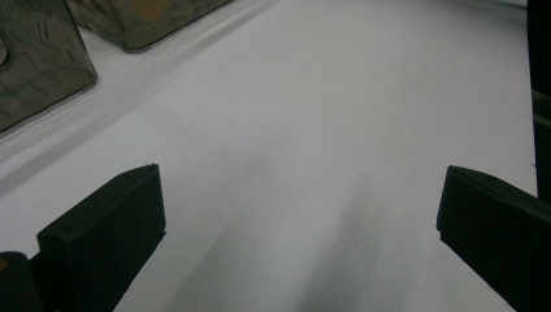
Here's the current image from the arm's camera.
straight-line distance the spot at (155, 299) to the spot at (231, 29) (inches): 8
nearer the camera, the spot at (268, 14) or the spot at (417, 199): spot at (417, 199)
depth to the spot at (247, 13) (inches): 10
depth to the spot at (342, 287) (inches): 5
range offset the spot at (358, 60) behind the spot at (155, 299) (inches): 5
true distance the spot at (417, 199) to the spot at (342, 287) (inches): 3
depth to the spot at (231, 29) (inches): 9
